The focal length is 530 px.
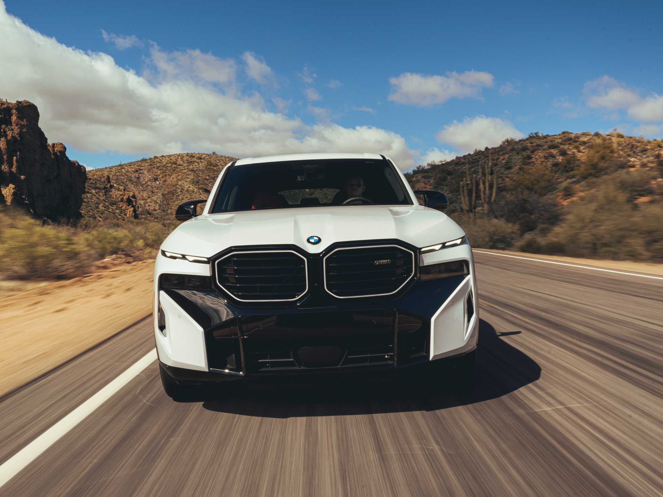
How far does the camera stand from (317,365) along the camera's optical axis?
3.10 meters

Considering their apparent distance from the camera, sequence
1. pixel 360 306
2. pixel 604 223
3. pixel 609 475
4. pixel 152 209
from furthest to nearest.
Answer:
pixel 152 209 > pixel 604 223 > pixel 360 306 > pixel 609 475

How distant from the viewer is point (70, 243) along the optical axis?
13615 millimetres

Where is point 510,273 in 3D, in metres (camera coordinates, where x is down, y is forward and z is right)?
(0.50, 10.80, 3.60)

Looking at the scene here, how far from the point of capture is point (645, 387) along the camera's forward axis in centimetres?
377

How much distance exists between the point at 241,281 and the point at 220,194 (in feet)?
6.34

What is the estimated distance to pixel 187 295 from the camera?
10.6ft

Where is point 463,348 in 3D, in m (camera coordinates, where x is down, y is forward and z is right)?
(0.62, 3.34, 0.83)

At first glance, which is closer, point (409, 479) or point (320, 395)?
point (409, 479)

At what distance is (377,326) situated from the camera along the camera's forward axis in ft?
10.2

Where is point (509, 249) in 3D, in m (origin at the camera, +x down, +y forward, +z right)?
(0.04, 20.38, 6.76)

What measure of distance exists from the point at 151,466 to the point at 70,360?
2.69 metres

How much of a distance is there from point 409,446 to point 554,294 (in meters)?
5.86

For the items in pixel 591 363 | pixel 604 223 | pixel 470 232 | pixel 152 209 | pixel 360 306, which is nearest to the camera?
pixel 360 306

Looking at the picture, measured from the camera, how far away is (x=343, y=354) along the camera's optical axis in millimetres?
3111

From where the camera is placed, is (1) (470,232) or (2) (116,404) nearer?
(2) (116,404)

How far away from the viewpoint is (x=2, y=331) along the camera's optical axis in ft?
21.4

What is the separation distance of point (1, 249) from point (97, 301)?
3.73 m

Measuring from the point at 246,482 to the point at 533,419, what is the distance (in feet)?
5.68

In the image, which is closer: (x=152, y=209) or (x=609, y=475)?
(x=609, y=475)

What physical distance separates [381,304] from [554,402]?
4.46 ft

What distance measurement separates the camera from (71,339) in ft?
19.4

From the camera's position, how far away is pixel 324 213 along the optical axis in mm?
3961
